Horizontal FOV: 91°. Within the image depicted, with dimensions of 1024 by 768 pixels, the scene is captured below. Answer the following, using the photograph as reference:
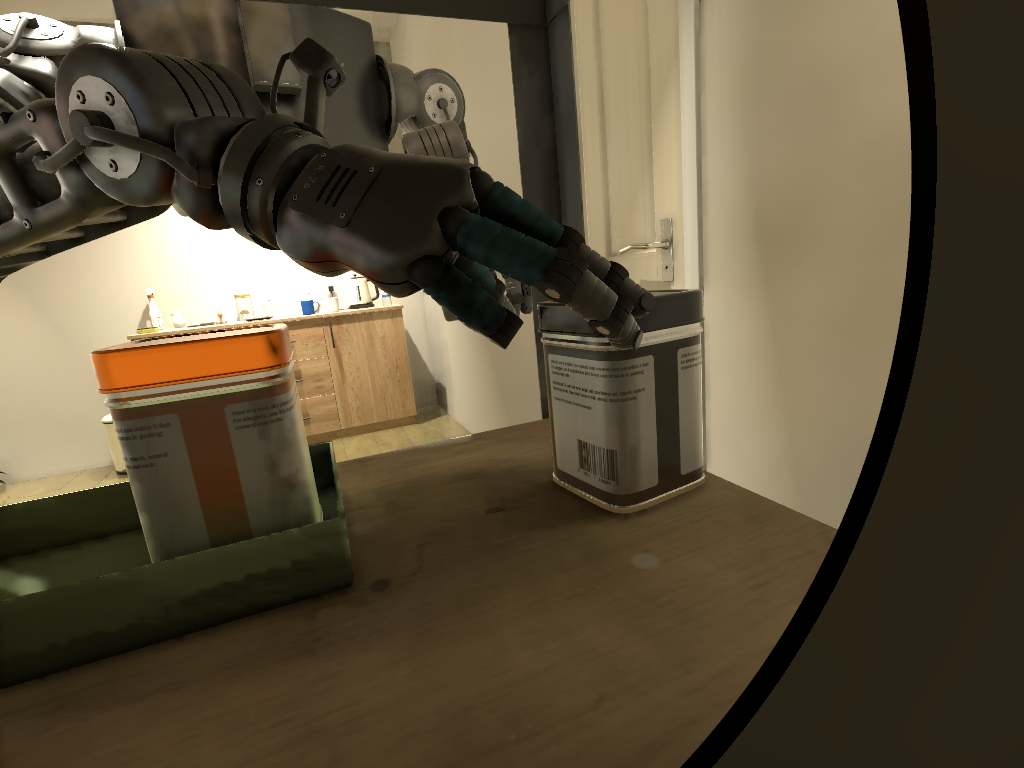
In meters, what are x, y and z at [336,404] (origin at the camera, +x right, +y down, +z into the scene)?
(-1.196, 0.140, 3.410)

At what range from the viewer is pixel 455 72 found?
241.4 centimetres

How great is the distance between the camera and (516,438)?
1.384ft

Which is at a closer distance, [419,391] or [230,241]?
[230,241]

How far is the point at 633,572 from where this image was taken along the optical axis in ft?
0.73

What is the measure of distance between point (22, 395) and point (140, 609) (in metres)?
4.16

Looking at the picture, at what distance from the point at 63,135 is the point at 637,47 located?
4.235 feet

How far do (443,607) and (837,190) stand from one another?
0.92 metres

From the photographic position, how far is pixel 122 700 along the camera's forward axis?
17.8 centimetres

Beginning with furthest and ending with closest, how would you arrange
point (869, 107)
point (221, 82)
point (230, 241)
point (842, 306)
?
point (230, 241) → point (842, 306) → point (869, 107) → point (221, 82)

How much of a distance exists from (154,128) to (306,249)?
0.09 m

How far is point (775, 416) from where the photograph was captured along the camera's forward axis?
1.00 meters

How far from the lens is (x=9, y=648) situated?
188 millimetres

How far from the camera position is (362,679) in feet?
0.58

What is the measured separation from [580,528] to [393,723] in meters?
0.13

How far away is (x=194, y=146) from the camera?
0.750ft

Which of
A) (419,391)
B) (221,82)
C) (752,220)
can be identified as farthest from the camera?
(419,391)

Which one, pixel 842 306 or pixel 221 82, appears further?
pixel 842 306

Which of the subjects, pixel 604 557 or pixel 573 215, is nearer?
pixel 604 557

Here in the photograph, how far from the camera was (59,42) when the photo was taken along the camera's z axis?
1.889 feet

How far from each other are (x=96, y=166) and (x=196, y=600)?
0.700 ft

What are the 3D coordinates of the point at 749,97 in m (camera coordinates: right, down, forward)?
(0.445, -0.537, 0.938)

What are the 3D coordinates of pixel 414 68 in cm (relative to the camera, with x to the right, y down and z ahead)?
(-60.3, -195.0, 309.2)
